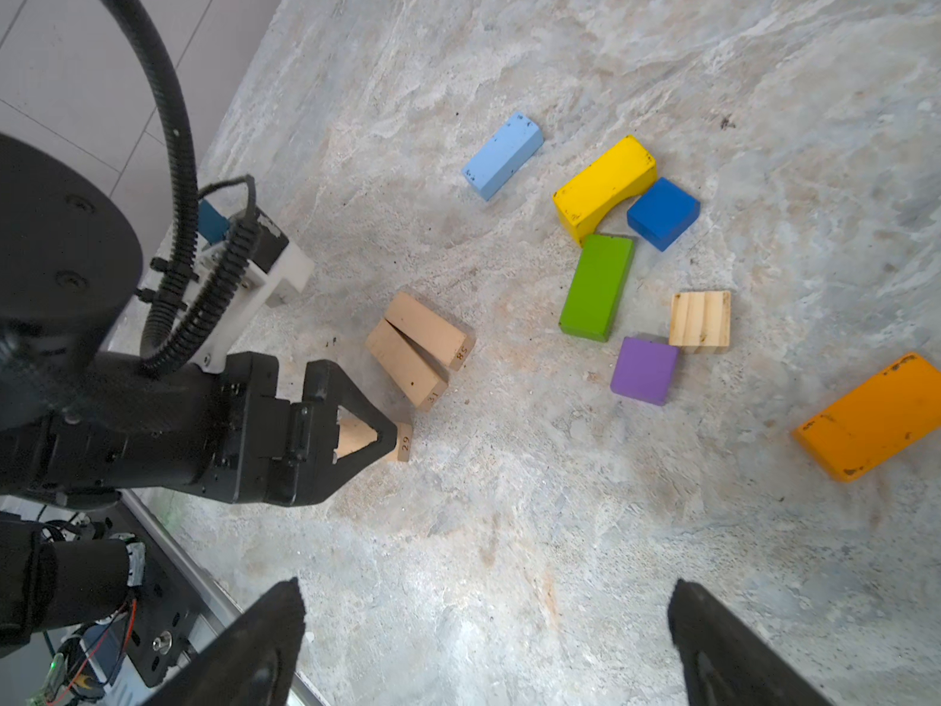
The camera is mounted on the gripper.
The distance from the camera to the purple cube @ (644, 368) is 22.5 cm.
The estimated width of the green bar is 3.1 cm.
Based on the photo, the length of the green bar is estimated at 6.3 cm.
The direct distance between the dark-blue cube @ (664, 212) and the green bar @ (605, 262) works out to 4.3 cm.
